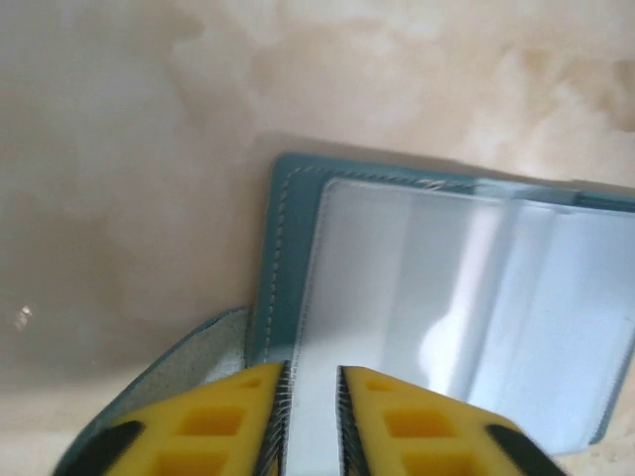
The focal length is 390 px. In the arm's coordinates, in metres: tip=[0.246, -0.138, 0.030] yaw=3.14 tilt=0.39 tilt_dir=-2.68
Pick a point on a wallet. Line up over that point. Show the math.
Wallet: pixel (446, 297)
Spot straight below the gripper: (300, 360)
Gap right in the picture: about 0.044 m
Gap up in the picture: about 0.013 m
Picture right, in the arm's axes = (cos(yaw), sin(yaw)) = (cos(3.14), sin(3.14)) = (-1.000, 0.002)
Picture up, in the arm's axes = (-sin(yaw), cos(yaw)) = (-0.002, -1.000)
Move = gap right * picture right + gap up * picture up = 0.044 * (-1.000, 0.002) + 0.013 * (-0.002, -1.000) = (-0.044, -0.013) m
New position = tip + move = (0.246, -0.138) + (-0.044, -0.013) = (0.202, -0.151) m
Distance to move = sqrt((-0.044)^2 + (-0.013)^2) = 0.046 m
Lined up to begin with (within 0.02 m)? 0.046 >= 0.02, so no
